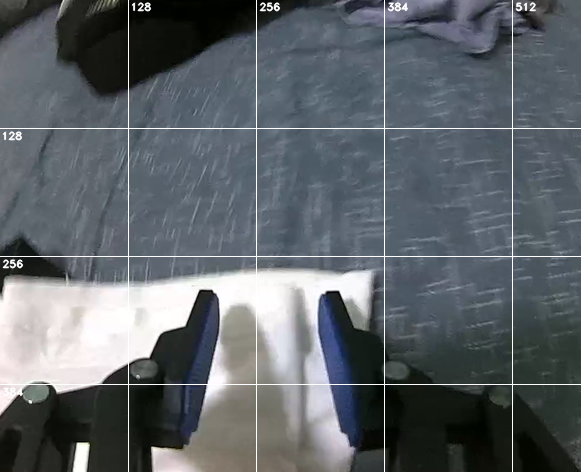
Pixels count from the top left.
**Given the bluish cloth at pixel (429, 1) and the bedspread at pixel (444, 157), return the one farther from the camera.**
the bluish cloth

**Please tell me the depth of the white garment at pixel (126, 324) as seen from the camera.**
15.0 cm

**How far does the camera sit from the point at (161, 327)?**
14.7 cm

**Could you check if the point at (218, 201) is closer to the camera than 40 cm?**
yes

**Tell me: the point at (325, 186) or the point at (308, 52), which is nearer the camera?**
the point at (325, 186)

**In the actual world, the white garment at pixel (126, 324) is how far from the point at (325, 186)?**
11.3 cm

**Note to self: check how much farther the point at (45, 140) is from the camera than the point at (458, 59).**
6.2 cm

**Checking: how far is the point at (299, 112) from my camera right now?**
20.0 cm

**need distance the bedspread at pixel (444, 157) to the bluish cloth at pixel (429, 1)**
12.4 cm

